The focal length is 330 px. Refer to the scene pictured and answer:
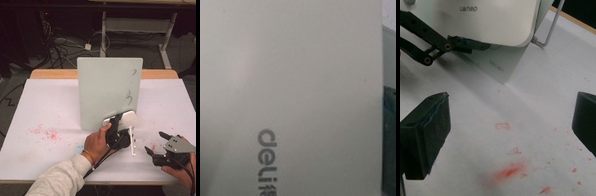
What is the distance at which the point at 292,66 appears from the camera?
3.58 inches

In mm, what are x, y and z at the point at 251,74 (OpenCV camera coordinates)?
(-13, -6, 89)

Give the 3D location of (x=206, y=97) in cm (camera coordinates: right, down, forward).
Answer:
(-2.4, 0.0, 8.7)

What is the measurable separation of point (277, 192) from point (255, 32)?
43mm

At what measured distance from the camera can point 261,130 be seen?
3.48 inches

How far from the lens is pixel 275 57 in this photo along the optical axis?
90mm

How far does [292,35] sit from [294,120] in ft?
0.074

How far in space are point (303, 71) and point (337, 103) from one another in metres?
0.012

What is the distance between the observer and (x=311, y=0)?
0.093 metres

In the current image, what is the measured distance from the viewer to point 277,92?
3.54 inches

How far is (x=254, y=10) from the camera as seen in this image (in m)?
0.091

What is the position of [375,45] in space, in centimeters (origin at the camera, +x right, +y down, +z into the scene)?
(2.0, -1.4, 9.5)

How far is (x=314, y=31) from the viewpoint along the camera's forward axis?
93 millimetres

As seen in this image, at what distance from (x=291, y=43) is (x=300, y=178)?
3.6 cm

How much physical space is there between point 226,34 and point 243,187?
41mm

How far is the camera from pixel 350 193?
0.092 m

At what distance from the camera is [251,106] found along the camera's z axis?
8.8cm
